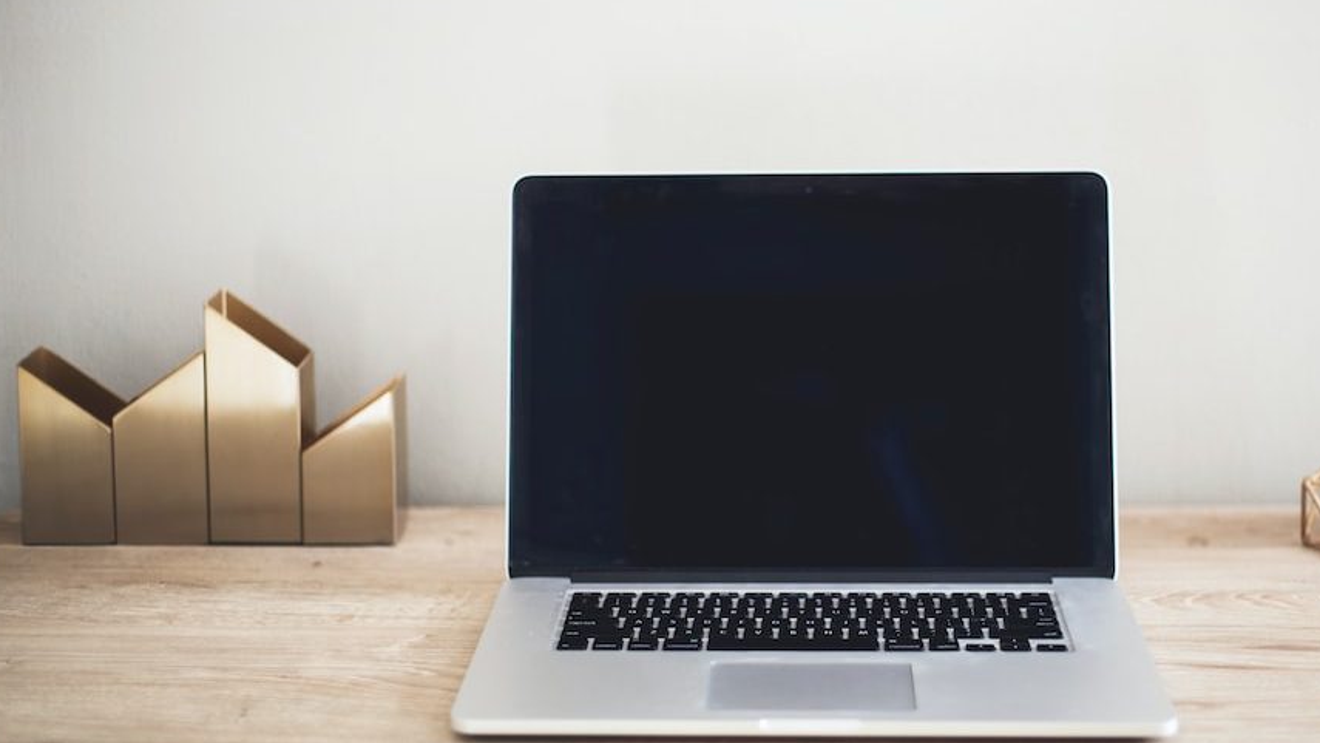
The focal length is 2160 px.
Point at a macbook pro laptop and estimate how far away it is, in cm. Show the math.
Position in the image: (812, 464)
Edges: (511, 464), (1112, 464)
Size in the image = 1112 - 511 = 601 px
Physical size ≈ 35.5 cm
Depth = focal length · physical size / size in the image = 2160 · 35.5 / 601 = 127.6 cm
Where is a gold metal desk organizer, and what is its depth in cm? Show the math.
Position in the image: (207, 447)
Edges: (23, 447), (403, 450)
Size in the image = √((403 - 23)² + (450 - 447)²) = 380 px
Physical size ≈ 23.7 cm
Depth = focal length · physical size / size in the image = 2160 · 23.7 / 380 = 134.7 cm
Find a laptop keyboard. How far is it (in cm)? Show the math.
Position in the image: (811, 621)
Edges: (565, 621), (1061, 626)
Size in the image = √((1061 - 565)² + (626 - 621)²) = 496 px
Physical size ≈ 27.6 cm
Depth = focal length · physical size / size in the image = 2160 · 27.6 / 496 = 120.2 cm
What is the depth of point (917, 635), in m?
1.185
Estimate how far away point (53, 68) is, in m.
1.393
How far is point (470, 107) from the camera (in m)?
1.401
